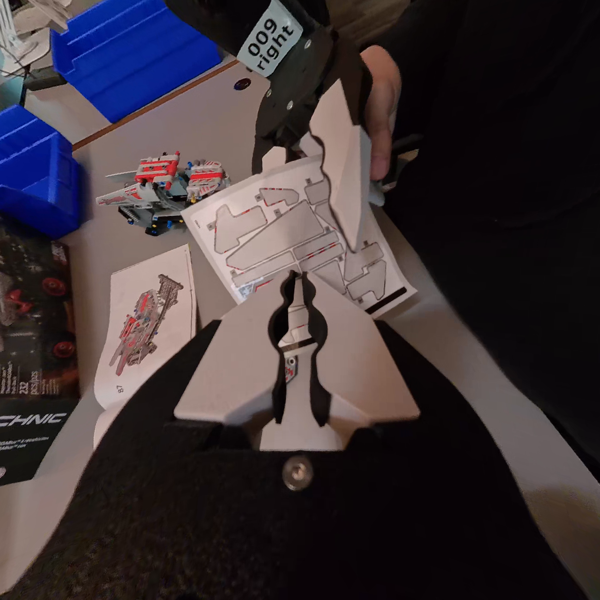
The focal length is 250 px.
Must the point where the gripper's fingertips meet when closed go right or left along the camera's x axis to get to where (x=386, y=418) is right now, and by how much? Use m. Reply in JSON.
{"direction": "right", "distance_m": 0.022}

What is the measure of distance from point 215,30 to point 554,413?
347 mm

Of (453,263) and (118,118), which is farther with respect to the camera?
(118,118)

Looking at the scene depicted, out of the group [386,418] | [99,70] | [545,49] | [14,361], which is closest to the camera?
[386,418]

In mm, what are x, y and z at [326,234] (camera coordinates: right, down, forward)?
(16, -39, 148)

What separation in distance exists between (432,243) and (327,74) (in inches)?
6.48

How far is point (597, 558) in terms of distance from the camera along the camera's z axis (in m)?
0.171

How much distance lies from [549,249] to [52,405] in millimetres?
452

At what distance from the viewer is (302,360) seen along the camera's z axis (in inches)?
10.38

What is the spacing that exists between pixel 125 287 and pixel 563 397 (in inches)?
18.34

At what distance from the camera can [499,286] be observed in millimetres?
176

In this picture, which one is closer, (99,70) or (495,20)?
(495,20)

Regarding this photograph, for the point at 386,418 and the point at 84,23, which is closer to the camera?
the point at 386,418

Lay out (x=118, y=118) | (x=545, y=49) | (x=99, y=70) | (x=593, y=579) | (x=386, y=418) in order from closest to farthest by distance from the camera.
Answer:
1. (x=386, y=418)
2. (x=545, y=49)
3. (x=593, y=579)
4. (x=99, y=70)
5. (x=118, y=118)

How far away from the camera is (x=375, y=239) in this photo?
0.530ft

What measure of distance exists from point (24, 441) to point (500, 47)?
0.505 metres

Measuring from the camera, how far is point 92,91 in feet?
1.542

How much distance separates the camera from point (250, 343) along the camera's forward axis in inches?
3.41

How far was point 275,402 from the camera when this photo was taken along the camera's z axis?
0.071m

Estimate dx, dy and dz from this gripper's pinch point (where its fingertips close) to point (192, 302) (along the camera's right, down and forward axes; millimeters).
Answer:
(-135, 18, 165)

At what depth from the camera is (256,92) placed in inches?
17.98

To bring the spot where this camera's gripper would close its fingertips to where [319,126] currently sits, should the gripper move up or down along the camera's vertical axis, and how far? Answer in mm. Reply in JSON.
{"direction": "up", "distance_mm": 89}

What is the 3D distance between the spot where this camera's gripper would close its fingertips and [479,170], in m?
0.144

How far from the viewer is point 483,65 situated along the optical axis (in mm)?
150

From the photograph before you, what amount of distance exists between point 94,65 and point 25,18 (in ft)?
3.446

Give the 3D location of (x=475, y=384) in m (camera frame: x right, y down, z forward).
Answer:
(0.155, 0.075, 0.223)

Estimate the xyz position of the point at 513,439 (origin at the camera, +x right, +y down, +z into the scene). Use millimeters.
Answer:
(173, 113, 203)
